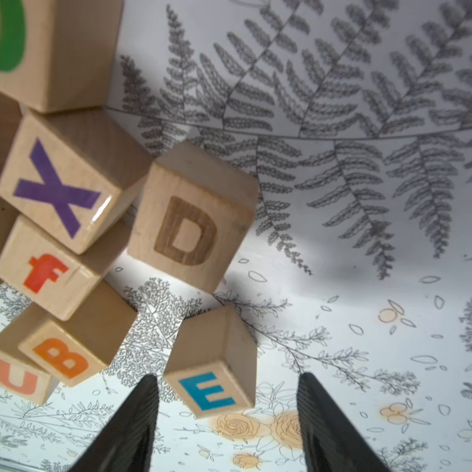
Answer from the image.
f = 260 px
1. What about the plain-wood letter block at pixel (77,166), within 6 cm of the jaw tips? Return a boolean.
False
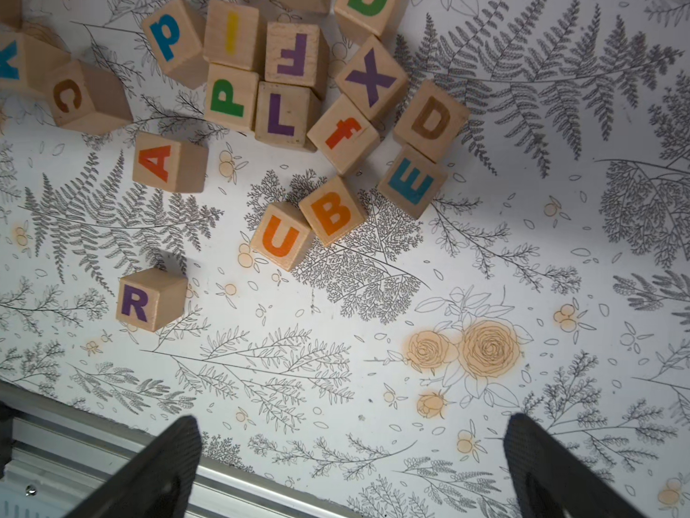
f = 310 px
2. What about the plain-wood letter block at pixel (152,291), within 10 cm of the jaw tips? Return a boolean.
False
